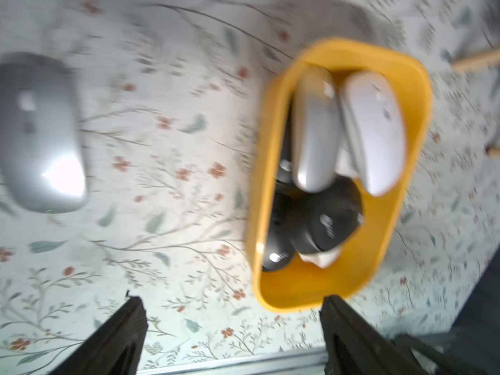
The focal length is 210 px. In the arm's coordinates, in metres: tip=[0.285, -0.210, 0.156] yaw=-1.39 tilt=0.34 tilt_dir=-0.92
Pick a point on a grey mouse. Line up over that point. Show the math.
Grey mouse: at (31, 94)
Spot straight below the gripper: (190, 195)
Offset right in the picture ≈ -0.110 m
Offset up in the picture ≈ 0.090 m
Picture right, in the arm's axes = (cos(yaw), sin(yaw)) = (cos(-1.39), sin(-1.39)) = (0.180, -0.984)
Picture up, in the arm's axes = (-sin(yaw), cos(yaw)) = (0.984, 0.180)
Move = offset right * picture right + offset up * picture up = -0.110 * (0.180, -0.984) + 0.090 * (0.984, 0.180) = (0.069, 0.124) m
Goal = tip + move = (0.285, -0.210) + (0.069, 0.124) = (0.354, -0.086) m
Length of the move = sqrt(0.069^2 + 0.124^2) = 0.142 m
Lined up to begin with (within 0.02 m)? 0.142 >= 0.02, so no
